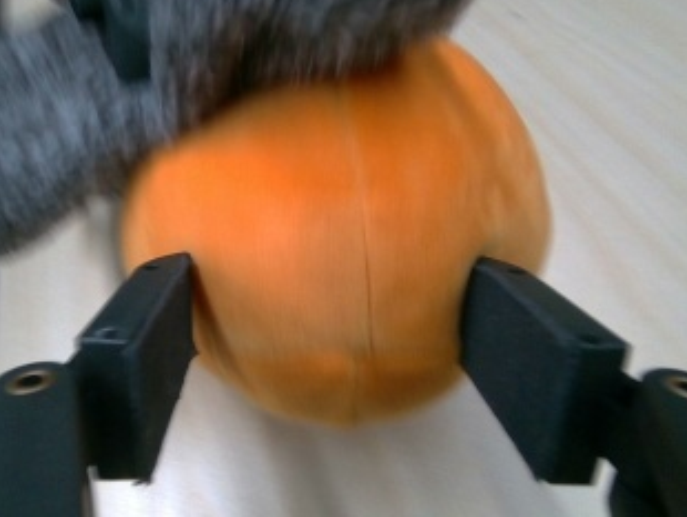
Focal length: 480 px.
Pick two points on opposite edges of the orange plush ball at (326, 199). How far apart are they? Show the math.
Physical size: about 7.5 cm
Opposite edges: (262, 94), (443, 389)
Apparent size = sqrt((443 - 262)^2 + (389 - 94)^2) = 346 px
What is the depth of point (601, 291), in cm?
20.0
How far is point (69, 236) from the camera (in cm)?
23.4
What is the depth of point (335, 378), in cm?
10.6
